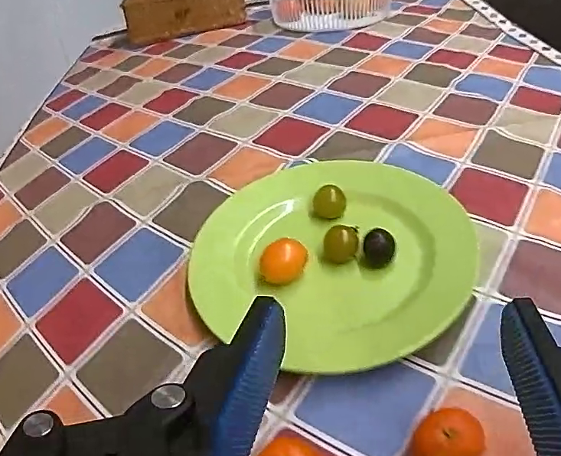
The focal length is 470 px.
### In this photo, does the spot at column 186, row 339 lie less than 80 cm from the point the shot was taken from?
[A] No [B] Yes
[B]

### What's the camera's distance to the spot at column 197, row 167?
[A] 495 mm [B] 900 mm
[A]

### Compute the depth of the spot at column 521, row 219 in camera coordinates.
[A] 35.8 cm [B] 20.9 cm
[A]

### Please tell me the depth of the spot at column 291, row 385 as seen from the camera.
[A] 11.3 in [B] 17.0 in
[A]

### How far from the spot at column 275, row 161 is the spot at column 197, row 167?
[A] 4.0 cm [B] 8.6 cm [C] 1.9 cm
[B]

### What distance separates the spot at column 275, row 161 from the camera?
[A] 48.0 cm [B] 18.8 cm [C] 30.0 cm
[A]

